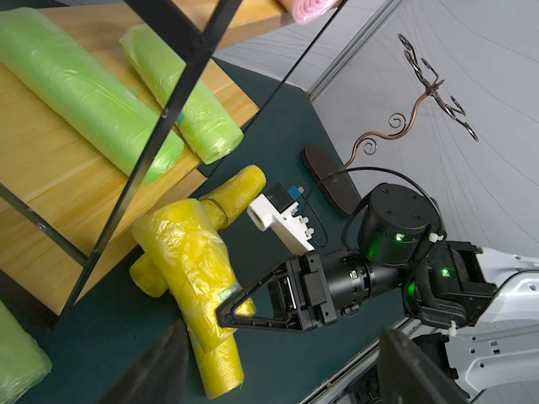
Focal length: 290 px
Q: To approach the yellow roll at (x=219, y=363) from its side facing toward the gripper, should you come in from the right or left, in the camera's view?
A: right
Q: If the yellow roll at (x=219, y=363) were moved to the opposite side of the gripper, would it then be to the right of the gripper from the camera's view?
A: yes
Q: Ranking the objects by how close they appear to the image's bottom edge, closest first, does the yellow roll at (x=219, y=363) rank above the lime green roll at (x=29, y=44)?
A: yes
